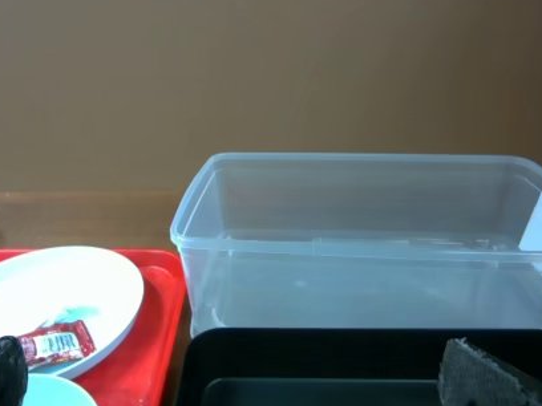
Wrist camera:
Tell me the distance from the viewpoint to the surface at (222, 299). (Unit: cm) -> 32.2 cm
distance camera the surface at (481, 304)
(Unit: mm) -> 304 mm
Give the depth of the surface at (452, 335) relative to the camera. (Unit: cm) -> 30.7 cm
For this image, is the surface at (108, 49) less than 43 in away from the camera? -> yep
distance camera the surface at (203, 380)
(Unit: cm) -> 30.8 cm
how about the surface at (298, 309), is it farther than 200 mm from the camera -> yep
